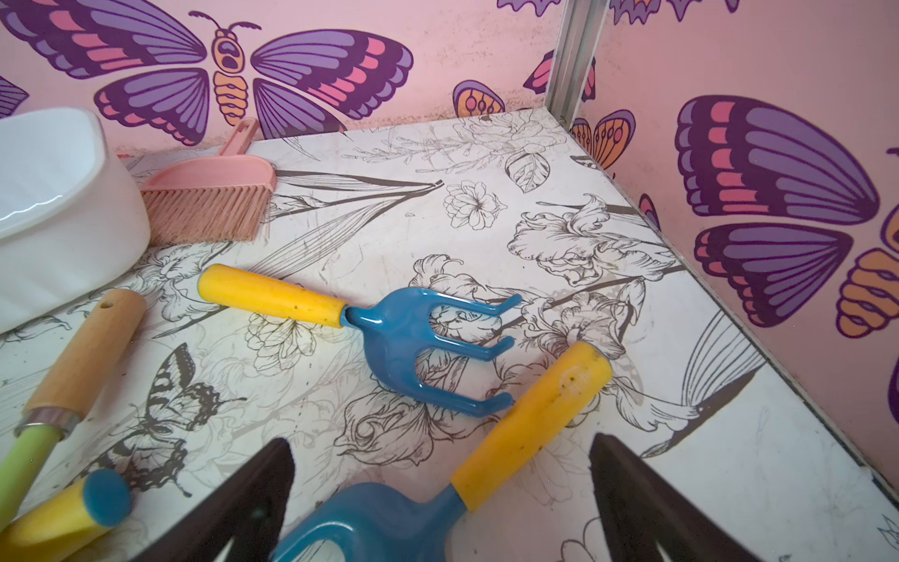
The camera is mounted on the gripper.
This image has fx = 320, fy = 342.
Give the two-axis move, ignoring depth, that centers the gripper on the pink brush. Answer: Jog 216 millimeters to the left and 18 millimeters up.
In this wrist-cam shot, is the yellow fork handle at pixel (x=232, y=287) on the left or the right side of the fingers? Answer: Confirmed: left.
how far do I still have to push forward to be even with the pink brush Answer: I'd say 223 millimeters.
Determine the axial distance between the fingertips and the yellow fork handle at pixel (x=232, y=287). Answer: Approximately 119 millimeters.
